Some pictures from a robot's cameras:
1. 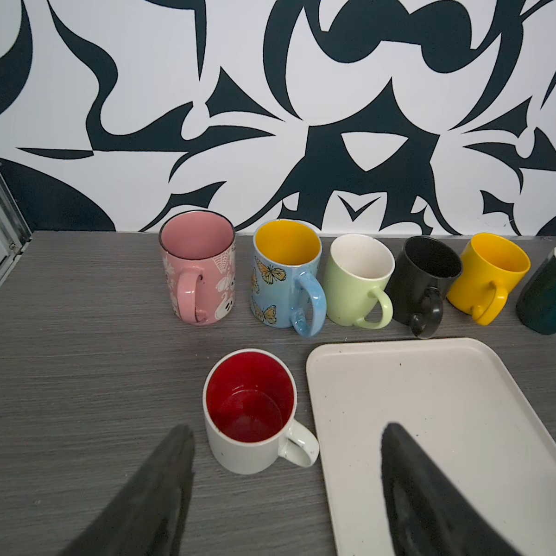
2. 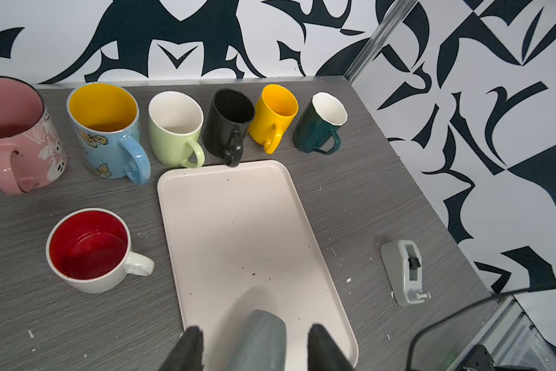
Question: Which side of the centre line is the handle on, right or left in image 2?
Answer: Left

